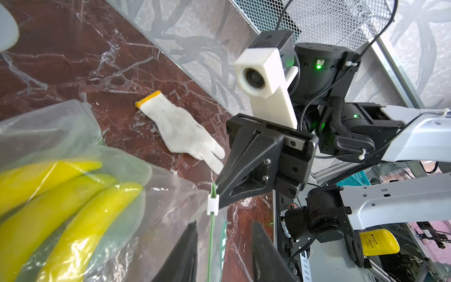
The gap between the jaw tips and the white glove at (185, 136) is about 248 mm.
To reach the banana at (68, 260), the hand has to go left.
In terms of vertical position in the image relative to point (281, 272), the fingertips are further up.
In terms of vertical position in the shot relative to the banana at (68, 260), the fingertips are further up.
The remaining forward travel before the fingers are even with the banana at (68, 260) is 19 mm.
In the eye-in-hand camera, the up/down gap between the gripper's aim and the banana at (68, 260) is 67 mm down.
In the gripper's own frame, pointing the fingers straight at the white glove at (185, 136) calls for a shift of 79 mm left and 52 mm down.
